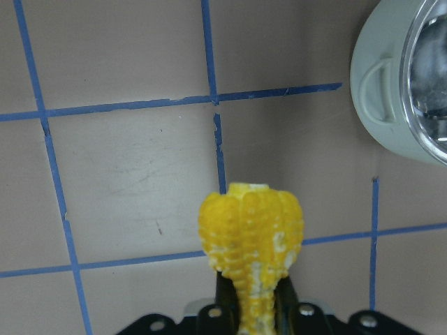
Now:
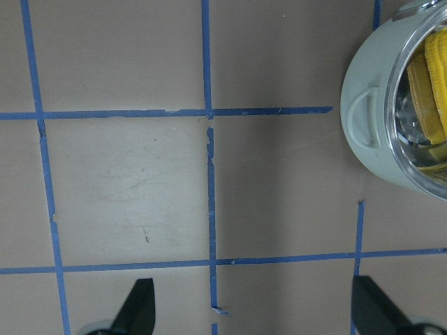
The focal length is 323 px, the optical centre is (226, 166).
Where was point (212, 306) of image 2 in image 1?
hidden
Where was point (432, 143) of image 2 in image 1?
out of view
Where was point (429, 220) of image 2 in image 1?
out of view
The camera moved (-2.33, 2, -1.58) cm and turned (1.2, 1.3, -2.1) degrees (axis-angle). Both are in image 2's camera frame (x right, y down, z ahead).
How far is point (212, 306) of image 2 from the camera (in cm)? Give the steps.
Same point in image 1: hidden, so can't triangulate
Depth by eye ≈ 53.5 cm
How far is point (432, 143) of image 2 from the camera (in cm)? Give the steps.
Same point in image 1: out of view, so can't triangulate
Depth by eye ≈ 45.9 cm
